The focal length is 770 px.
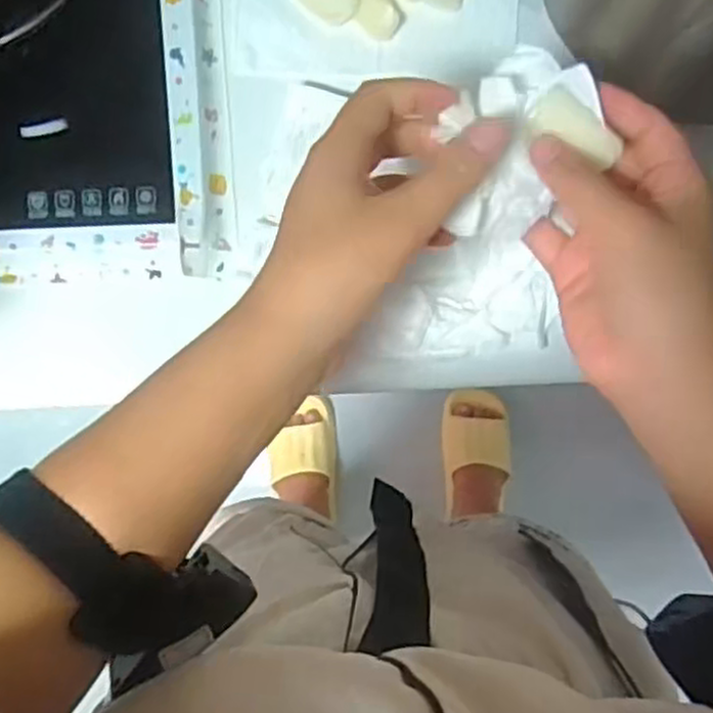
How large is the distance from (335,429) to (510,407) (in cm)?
29.7

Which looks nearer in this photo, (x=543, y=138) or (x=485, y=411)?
(x=543, y=138)

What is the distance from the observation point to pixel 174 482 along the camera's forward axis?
29.0 centimetres

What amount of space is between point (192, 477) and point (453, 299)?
239mm

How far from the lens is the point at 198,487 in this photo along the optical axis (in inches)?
11.71

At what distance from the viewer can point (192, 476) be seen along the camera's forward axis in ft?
0.961

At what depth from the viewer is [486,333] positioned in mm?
473

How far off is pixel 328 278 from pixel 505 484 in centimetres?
103.2

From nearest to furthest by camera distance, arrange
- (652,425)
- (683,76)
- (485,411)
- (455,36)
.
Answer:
1. (652,425)
2. (683,76)
3. (455,36)
4. (485,411)

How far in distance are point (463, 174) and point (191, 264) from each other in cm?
21.2

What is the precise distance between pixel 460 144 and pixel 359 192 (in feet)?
0.151

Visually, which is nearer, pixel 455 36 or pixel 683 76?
pixel 683 76

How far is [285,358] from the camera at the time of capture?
0.987ft

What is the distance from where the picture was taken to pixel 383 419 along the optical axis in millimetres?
1331

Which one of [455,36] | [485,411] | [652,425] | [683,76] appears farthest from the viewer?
[485,411]

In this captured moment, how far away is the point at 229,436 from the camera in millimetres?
296

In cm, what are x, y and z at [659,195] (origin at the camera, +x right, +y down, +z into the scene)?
(13.4, -7.1, 34.1)

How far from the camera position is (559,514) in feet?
4.070

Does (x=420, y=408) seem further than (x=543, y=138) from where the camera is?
Yes

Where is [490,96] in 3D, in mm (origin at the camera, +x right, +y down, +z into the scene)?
(60, -117, 350)

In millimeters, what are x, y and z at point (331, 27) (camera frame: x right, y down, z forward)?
(-15, -203, 483)

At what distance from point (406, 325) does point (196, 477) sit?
0.217 meters

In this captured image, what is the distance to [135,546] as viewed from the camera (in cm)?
29.2
